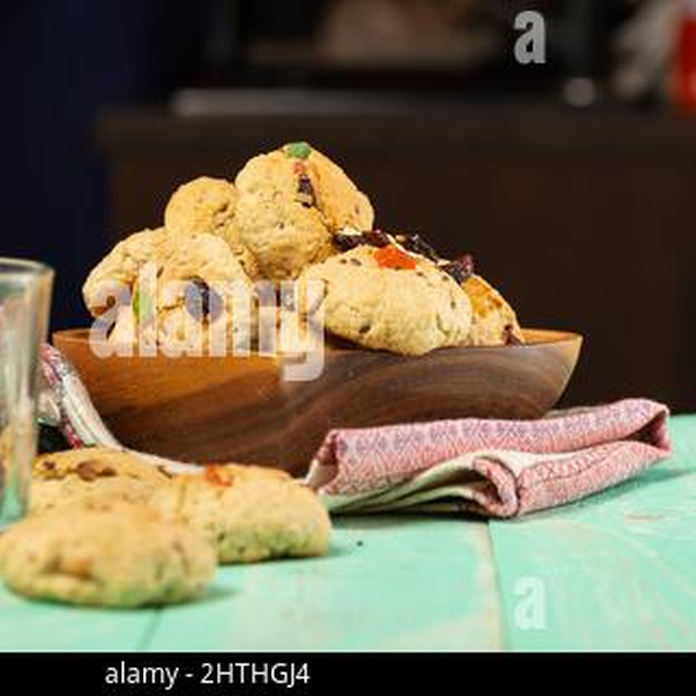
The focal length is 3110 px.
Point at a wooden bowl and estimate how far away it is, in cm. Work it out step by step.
Location: (318, 403)
Edge pixels: (96, 407), (570, 373)
Size in pixels = sqrt((570 - 96)^2 + (407 - 373)^2) = 475 px
Actual size: about 17.4 cm
Distance from the camera = focal length * actual size / size in pixels = 3110 * 17.4 / 475 = 113.9 cm
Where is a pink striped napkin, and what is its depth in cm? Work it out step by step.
Location: (490, 460)
Edge pixels: (307, 477), (668, 442)
Size in pixels = sqrt((668 - 307)^2 + (477 - 442)^2) = 363 px
Actual size: about 13.0 cm
Distance from the camera = focal length * actual size / size in pixels = 3110 * 13.0 / 363 = 111.4 cm
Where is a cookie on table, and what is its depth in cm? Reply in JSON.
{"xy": [105, 557], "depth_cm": 93.6}
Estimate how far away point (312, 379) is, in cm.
112.2
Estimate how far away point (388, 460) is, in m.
1.094
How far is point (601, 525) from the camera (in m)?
1.098
